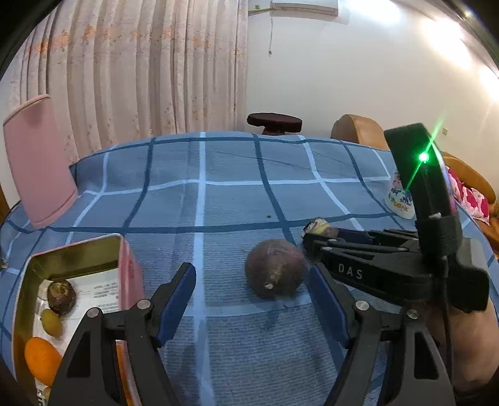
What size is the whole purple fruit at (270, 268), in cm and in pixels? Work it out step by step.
True size ≈ 4.9 cm
Endpoints: (245, 273), (305, 263)
Apparent size = sqrt((305 - 245)^2 + (273 - 263)^2) = 61 px
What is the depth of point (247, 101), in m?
2.230
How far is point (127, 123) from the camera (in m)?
0.886
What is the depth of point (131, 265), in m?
0.137
